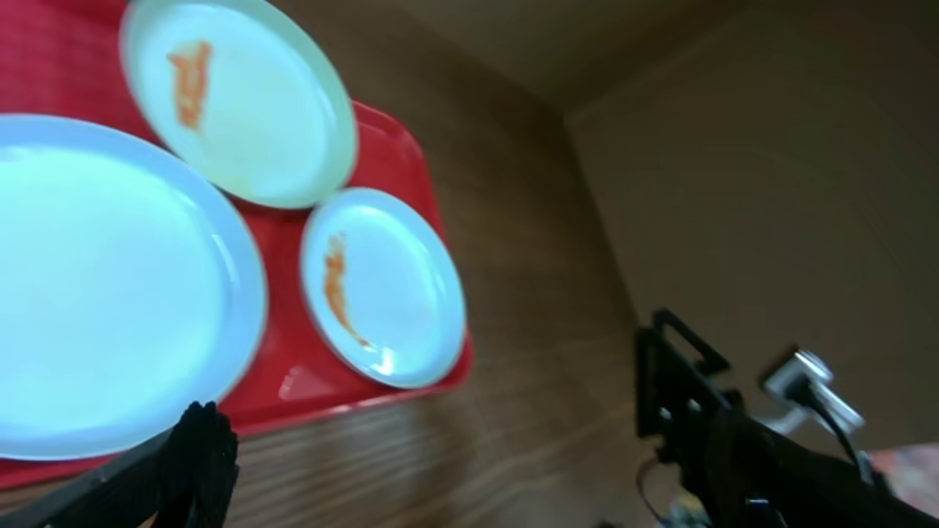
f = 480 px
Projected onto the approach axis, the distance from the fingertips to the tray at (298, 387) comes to 190 mm.
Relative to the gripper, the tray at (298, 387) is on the left.
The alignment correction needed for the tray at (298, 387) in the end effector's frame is 120 mm left and 151 mm down.
